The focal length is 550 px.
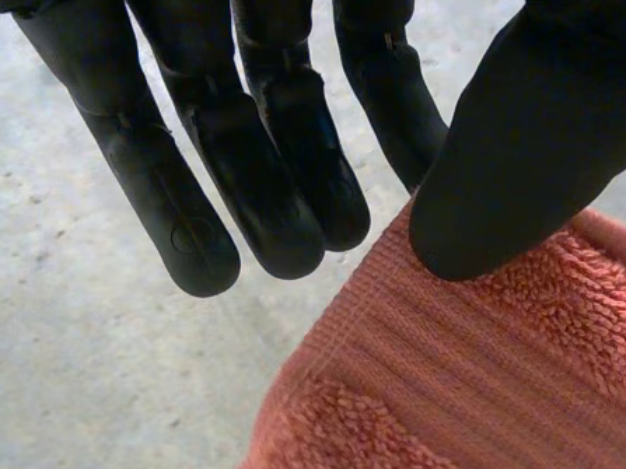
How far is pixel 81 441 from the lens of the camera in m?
0.65

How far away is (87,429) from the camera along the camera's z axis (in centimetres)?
65.6

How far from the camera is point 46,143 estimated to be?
2.685 feet

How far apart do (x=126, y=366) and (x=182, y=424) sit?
10.3 cm

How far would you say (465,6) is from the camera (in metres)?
1.09

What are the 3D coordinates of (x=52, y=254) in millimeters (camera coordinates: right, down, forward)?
(-343, 27, 748)

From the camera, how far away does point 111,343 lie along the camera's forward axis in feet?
2.31

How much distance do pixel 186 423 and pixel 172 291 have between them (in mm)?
176

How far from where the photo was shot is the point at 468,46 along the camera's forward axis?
104.1 centimetres

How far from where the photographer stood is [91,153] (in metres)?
0.82

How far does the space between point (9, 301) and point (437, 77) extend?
765 mm

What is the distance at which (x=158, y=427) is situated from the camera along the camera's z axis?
667 millimetres

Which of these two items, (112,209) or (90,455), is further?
(112,209)

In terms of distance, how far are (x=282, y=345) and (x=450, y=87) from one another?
56.4 centimetres

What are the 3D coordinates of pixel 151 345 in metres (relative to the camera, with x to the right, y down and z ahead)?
(-0.206, 0.143, 0.712)

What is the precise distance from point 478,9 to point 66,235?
85.5 centimetres

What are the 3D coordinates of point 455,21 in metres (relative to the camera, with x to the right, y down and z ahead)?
(0.274, -0.406, 1.065)

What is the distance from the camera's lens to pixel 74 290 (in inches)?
28.75

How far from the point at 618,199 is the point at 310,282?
576 millimetres
